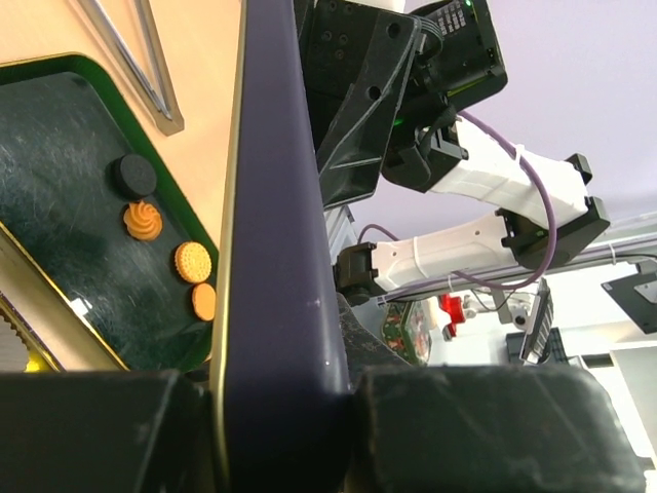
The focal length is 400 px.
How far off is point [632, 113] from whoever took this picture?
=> 28.0 in
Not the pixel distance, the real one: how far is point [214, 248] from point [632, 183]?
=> 31.9 in
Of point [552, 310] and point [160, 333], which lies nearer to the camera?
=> Point [160, 333]
